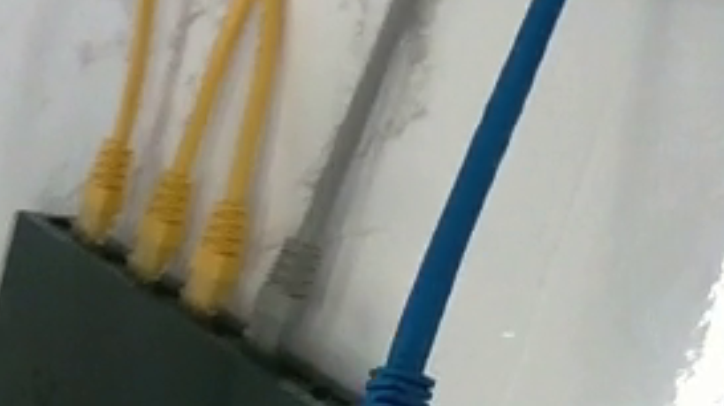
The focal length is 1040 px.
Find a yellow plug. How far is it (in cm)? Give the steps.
Pixel: (160, 242)
Endpoints: (146, 279), (182, 171)
Span in pixels = √((182 - 146)² + (279 - 171)²) = 114 px
Real span ≈ 3.6 cm
Depth = focal length × real span / span in pixels = 1040 × 3.6 / 114 = 32.8 cm
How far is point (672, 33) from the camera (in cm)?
23.9
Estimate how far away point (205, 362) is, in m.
0.298
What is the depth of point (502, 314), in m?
0.266
